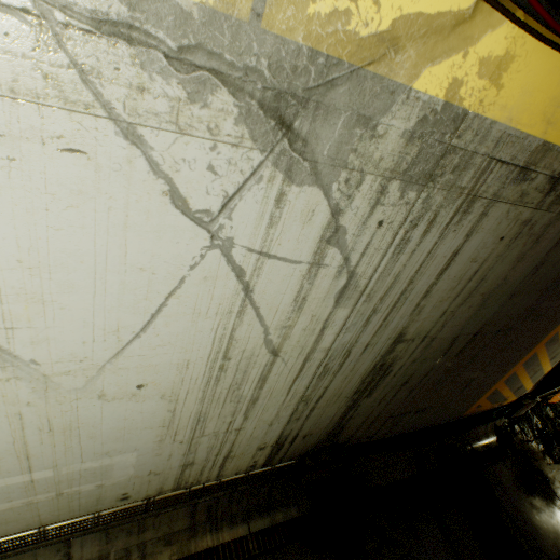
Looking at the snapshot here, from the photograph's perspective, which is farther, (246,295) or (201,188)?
(246,295)

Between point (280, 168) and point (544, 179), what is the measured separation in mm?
2177

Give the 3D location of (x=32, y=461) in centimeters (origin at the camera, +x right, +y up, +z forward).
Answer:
(-185, -136, 275)

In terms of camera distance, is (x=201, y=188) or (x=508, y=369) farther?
(x=508, y=369)

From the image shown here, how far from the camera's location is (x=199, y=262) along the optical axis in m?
2.00

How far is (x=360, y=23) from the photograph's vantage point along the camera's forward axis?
4.66ft

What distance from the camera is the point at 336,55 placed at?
1.48 meters

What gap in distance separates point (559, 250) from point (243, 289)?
3.27m

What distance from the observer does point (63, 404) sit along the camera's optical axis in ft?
7.99

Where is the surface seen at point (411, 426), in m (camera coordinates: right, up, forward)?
(2.12, -2.34, 5.56)

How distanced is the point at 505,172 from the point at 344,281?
1.36 meters

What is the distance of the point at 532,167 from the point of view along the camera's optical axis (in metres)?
2.39

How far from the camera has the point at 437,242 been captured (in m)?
2.60

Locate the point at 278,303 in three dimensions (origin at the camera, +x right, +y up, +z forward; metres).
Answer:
(0.00, -0.16, 2.47)

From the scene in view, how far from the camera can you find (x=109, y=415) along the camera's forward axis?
8.84ft

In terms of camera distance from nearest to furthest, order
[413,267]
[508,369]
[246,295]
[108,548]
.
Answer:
[246,295]
[413,267]
[108,548]
[508,369]

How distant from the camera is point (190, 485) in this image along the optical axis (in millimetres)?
4063

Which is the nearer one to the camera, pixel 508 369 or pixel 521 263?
pixel 521 263

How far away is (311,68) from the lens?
1482mm

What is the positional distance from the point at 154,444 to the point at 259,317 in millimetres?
1670

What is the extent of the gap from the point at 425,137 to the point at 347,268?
38.5 inches

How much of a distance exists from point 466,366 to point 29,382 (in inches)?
187

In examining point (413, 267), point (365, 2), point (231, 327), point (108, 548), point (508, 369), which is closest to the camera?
point (365, 2)
